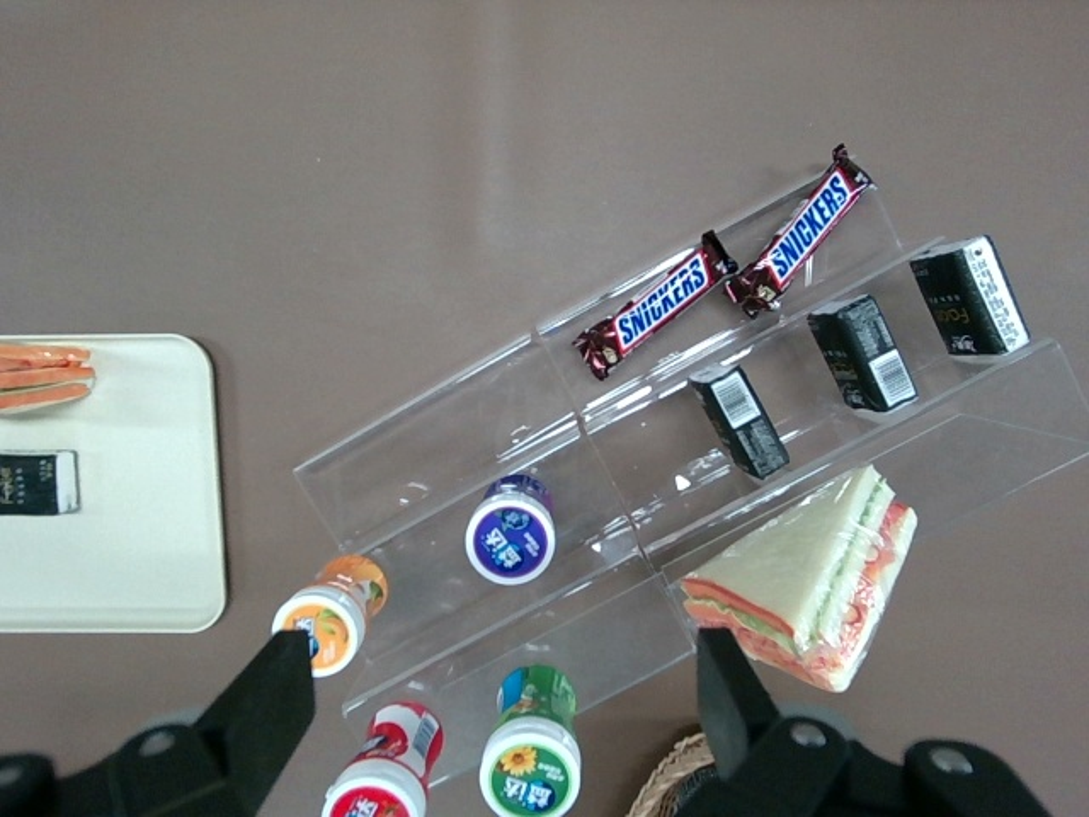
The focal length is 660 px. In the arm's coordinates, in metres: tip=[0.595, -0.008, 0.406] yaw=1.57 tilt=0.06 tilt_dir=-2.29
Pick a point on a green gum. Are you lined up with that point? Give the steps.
Green gum: pixel (530, 756)
Going straight down, the gripper lands at: (565, 428)
Error right in the picture ≈ -0.014 m
Error up in the picture ≈ -0.151 m
Picture right, in the arm's axes = (cos(yaw), sin(yaw)) = (cos(1.57), sin(1.57)) = (0.001, 1.000)
Picture up, in the arm's axes = (-sin(yaw), cos(yaw)) = (-1.000, 0.001)
Move = error right × picture right + error up × picture up = -0.014 × (0.001, 1.000) + (-0.151) × (-1.000, 0.001) = (0.151, -0.014) m
Target = tip + move = (0.595, -0.008) + (0.151, -0.014) = (0.746, -0.022) m
Distance to move = √(0.151² + (-0.014)²) = 0.152 m
Lined up (within 0.02 m)? 0.152 ≥ 0.02, so no
